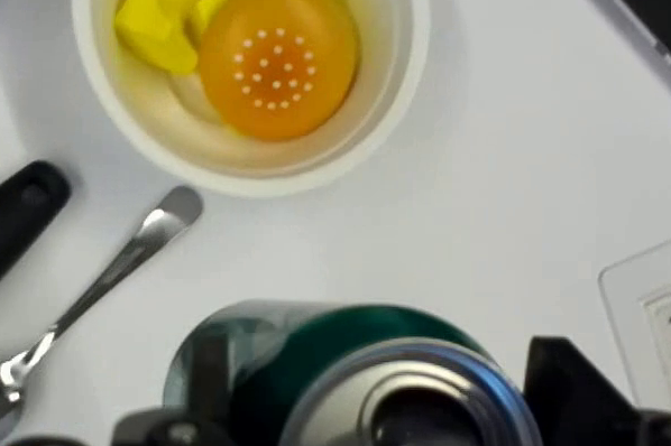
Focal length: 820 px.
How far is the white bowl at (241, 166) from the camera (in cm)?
34.3
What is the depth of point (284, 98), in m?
0.362
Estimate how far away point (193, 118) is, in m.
0.385
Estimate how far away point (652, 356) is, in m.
0.463
